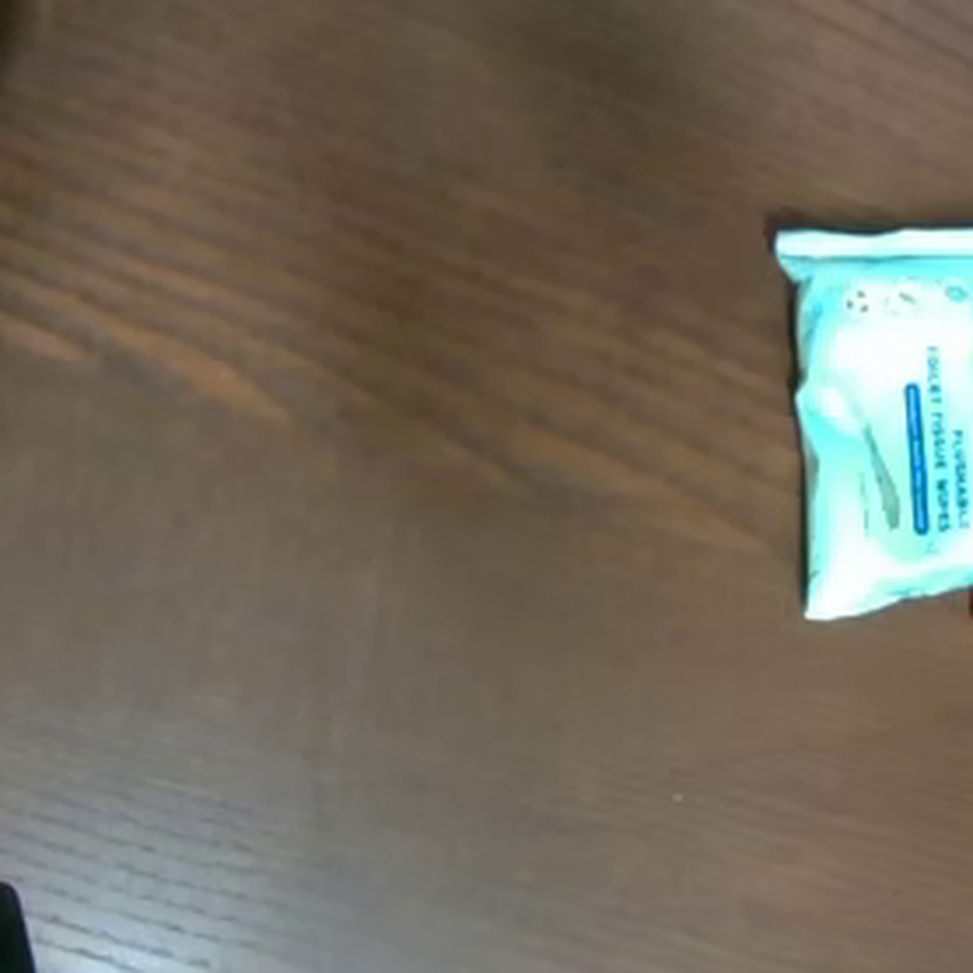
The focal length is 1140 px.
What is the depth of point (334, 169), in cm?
35.9
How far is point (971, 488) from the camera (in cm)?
37.0
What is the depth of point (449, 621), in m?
0.357
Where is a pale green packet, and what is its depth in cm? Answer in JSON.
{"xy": [911, 295], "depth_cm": 37.2}
